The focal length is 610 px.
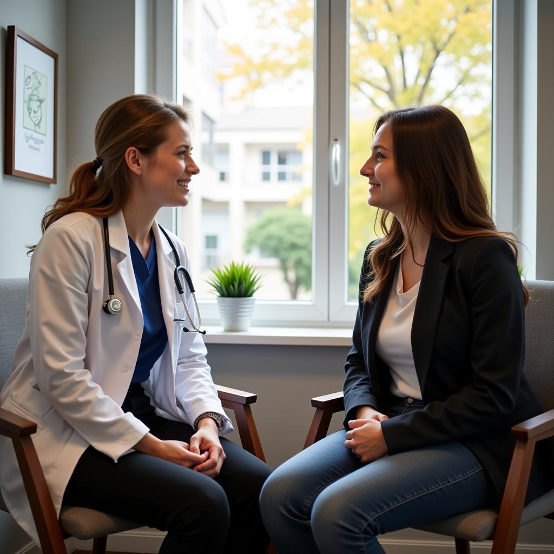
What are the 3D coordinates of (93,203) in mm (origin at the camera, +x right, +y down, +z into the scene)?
(-455, -183, 1500)

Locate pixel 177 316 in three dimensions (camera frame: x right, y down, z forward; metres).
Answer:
(-0.27, 0.11, 1.63)

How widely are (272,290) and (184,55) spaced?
988 mm

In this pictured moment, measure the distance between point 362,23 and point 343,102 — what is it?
31cm

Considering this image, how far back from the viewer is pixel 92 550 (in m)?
1.90

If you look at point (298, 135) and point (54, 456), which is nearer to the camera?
point (54, 456)

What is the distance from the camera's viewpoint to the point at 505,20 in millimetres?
2215

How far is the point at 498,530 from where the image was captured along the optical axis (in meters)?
1.24

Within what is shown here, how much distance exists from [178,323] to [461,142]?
851mm

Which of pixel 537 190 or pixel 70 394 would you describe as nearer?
pixel 70 394

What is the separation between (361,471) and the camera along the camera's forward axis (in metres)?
1.29

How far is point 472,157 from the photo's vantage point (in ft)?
4.78

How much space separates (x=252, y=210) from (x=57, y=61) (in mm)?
869

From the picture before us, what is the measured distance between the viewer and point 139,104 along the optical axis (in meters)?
1.53

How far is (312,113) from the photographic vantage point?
7.70ft

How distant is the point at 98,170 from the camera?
1.66m

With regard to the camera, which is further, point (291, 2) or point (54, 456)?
point (291, 2)

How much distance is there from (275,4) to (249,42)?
172 mm

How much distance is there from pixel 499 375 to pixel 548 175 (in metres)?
1.02

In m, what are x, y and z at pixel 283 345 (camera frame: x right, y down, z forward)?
(0.02, 0.24, 2.13)

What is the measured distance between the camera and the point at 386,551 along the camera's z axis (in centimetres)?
212
